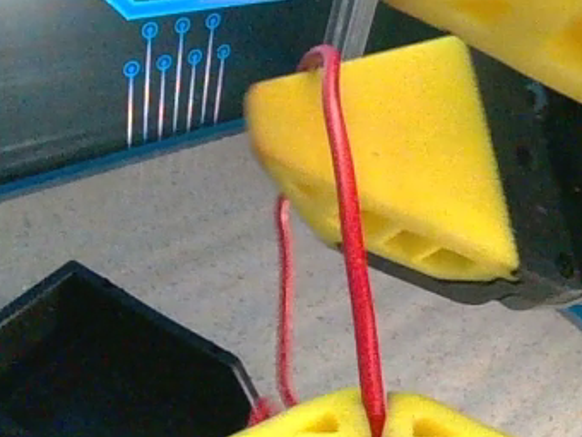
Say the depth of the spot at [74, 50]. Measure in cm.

Approx. 62.3 centimeters.

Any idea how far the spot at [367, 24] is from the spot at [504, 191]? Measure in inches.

Approx. 27.5 inches.

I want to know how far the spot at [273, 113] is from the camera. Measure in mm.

Approx. 123 millimeters.

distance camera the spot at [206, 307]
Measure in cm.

Approx. 57.6 centimeters.

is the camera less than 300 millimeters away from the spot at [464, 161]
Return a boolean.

True

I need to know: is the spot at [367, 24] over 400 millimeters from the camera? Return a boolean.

True

